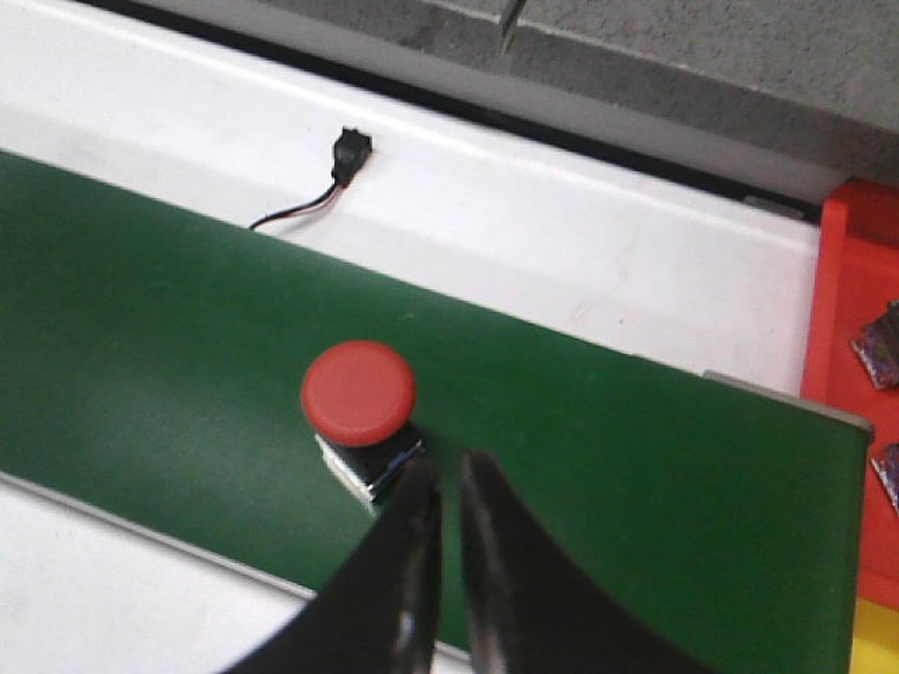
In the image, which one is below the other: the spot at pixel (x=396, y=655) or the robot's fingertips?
The spot at pixel (x=396, y=655)
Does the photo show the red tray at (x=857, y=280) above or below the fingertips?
Above
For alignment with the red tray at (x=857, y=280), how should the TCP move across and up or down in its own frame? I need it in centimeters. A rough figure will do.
Right 25 cm, then down 5 cm
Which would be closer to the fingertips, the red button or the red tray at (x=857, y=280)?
The red button
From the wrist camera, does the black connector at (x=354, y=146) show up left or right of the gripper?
Left
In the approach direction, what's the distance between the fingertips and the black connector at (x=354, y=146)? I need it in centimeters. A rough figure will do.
Roughly 36 cm
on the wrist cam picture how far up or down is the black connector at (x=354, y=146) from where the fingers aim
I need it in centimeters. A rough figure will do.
Up 2 cm
